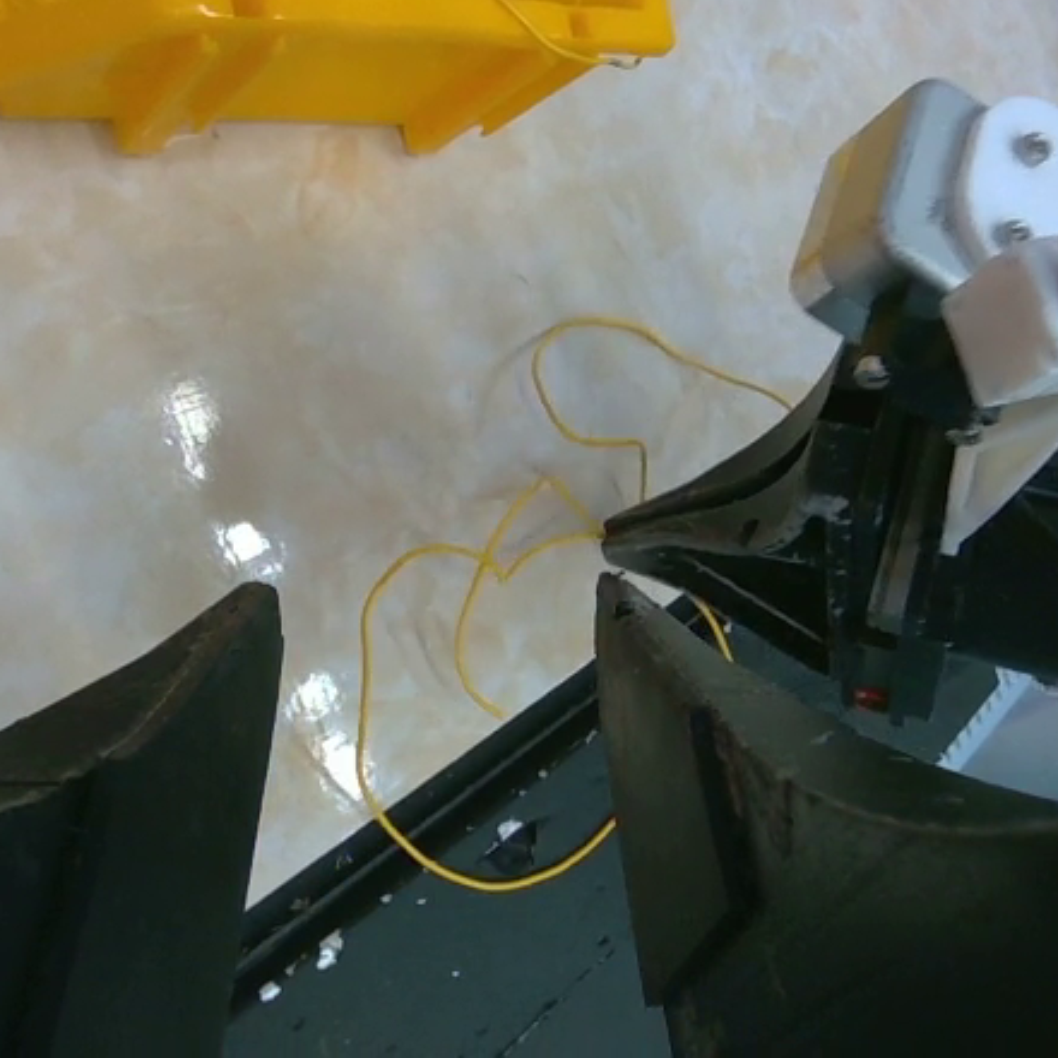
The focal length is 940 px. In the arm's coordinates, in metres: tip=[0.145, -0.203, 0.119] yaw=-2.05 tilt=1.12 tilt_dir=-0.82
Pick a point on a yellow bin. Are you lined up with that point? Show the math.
Yellow bin: pixel (145, 18)
Where the gripper would land if it went straight down: (197, 610)
Gap right in the image: about -0.040 m
Gap up in the image: about 0.107 m
Image right, in the arm's axes = (cos(yaw), sin(yaw)) = (cos(-2.05), sin(-2.05)) = (-0.461, -0.887)
Image up, in the arm's axes = (-sin(yaw), cos(yaw)) = (0.887, -0.461)
Move = gap right * image right + gap up * image up = -0.040 * (-0.461, -0.887) + 0.107 * (0.887, -0.461) = (0.113, -0.014) m
Target = tip + move = (0.145, -0.203) + (0.113, -0.014) = (0.258, -0.217) m
Distance to move = sqrt(0.113^2 + (-0.014)^2) = 0.114 m
Lined up (within 0.02 m)? 0.114 >= 0.02, so no
